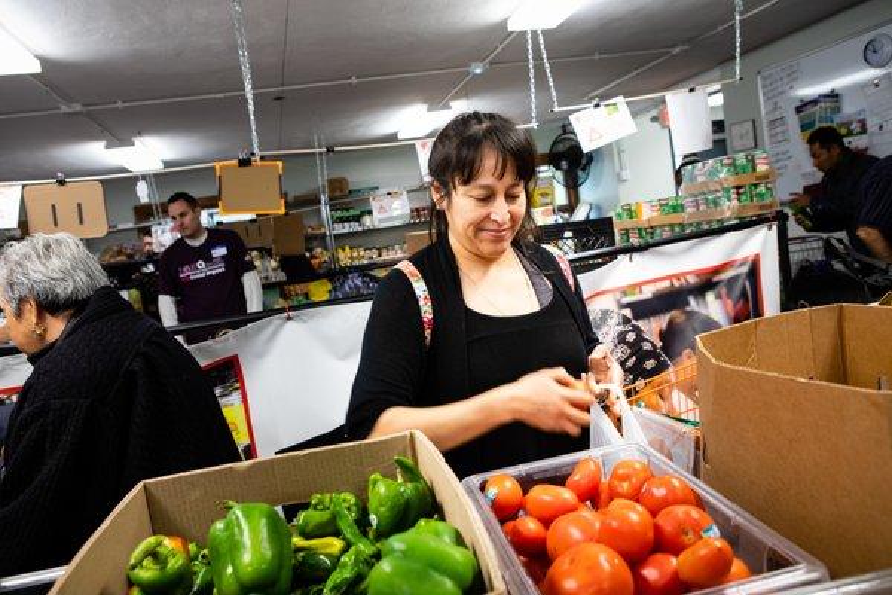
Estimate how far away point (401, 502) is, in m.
0.82
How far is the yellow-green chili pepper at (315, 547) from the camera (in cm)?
81.3
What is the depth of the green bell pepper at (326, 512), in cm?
85.9
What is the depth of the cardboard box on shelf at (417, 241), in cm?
388.7
